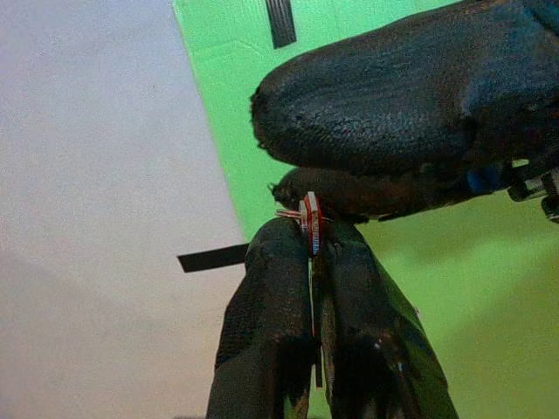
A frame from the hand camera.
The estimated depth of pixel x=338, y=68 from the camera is seven centimetres.
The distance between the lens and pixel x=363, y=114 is six centimetres.
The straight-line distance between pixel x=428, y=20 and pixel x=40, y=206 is thirty-five centimetres.
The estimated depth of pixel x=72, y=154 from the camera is thirty centimetres.
